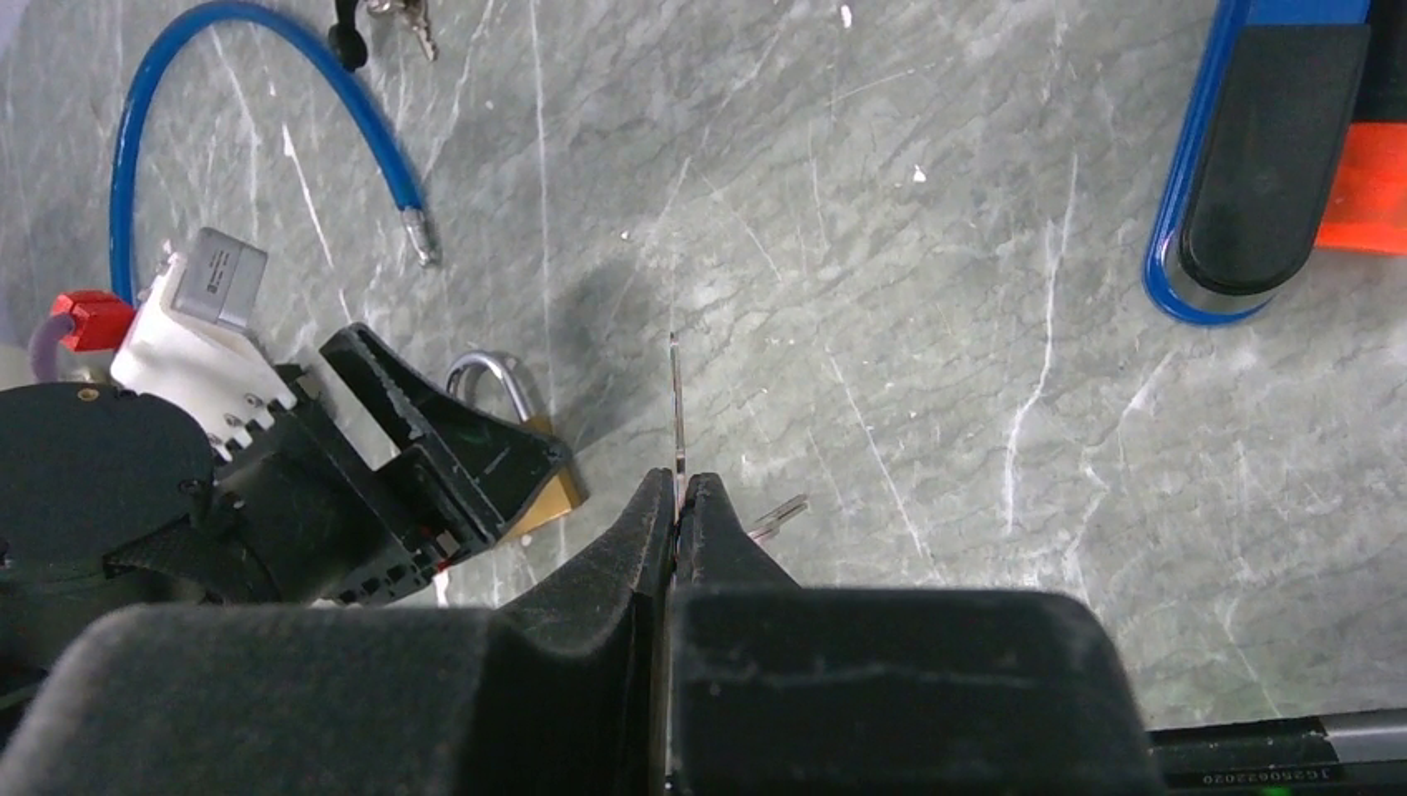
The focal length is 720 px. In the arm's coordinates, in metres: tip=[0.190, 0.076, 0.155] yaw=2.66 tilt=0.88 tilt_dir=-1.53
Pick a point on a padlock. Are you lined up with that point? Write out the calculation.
Padlock: pixel (561, 485)
Spot straight below the gripper: (905, 397)
Error right in the picture ~ -0.167 m
Error up in the picture ~ -0.054 m
Picture right, in the arm's axes = (cos(yaw), sin(yaw)) = (cos(2.66), sin(2.66)) = (-0.886, 0.463)
Picture up, in the arm's axes = (-sin(yaw), cos(yaw)) = (-0.463, -0.886)
Move = error right * picture right + error up * picture up = -0.167 * (-0.886, 0.463) + (-0.054) * (-0.463, -0.886) = (0.173, -0.029) m
Target = tip + move = (0.190, 0.076) + (0.173, -0.029) = (0.363, 0.047) m
Distance to move = sqrt(0.173**2 + (-0.029)**2) = 0.175 m
Lined up (within 0.02 m)? 0.175 >= 0.02, so no
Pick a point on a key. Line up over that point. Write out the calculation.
Key: pixel (677, 400)
Spot straight below the gripper: (905, 397)
Error right in the picture ~ -0.102 m
Error up in the picture ~ -0.008 m
Picture right, in the arm's axes = (cos(yaw), sin(yaw)) = (cos(2.66), sin(2.66)) = (-0.886, 0.463)
Picture up, in the arm's axes = (-sin(yaw), cos(yaw)) = (-0.463, -0.886)
Move = error right * picture right + error up * picture up = -0.102 * (-0.886, 0.463) + (-0.008) * (-0.463, -0.886) = (0.094, -0.040) m
Target = tip + move = (0.190, 0.076) + (0.094, -0.040) = (0.284, 0.036) m
Distance to move = sqrt(0.094**2 + (-0.040)**2) = 0.102 m
Lined up before the move (within 0.02 m)? 0.102 >= 0.02, so no
